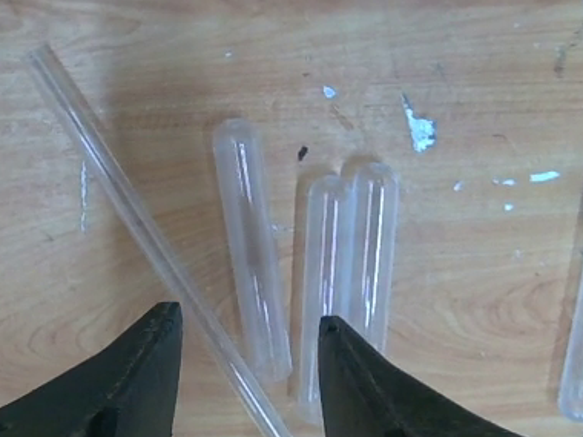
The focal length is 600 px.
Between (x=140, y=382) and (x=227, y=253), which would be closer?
(x=140, y=382)

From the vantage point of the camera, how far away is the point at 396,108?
16.7cm

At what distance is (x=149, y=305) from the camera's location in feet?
0.565

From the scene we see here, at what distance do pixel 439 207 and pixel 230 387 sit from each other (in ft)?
0.276

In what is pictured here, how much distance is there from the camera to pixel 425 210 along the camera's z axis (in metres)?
0.178

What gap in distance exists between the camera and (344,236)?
17.4 cm

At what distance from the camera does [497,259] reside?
188 millimetres

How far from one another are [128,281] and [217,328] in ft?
0.100

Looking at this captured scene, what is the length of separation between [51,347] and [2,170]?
0.176ft

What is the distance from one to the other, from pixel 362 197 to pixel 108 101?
0.239 ft

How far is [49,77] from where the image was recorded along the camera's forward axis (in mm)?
148

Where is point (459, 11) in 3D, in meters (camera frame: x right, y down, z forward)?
(0.044, -0.054, 0.162)

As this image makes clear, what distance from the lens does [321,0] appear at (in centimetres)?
15.5

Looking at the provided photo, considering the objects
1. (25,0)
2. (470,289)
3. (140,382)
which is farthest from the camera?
(470,289)

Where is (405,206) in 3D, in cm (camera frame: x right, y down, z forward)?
(3.3, -0.3, 17.7)

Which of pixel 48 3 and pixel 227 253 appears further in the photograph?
pixel 227 253

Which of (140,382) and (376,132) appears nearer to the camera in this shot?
(140,382)

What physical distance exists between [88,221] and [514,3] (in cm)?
12.8

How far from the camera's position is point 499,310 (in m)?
0.194

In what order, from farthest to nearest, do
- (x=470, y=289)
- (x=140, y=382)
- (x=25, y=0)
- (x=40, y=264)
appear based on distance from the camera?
(x=470, y=289) > (x=40, y=264) > (x=25, y=0) > (x=140, y=382)

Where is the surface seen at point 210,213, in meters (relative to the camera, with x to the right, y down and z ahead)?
(-0.023, -0.001, 0.167)

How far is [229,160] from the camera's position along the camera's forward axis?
0.535ft

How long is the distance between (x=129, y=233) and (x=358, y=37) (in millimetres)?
81
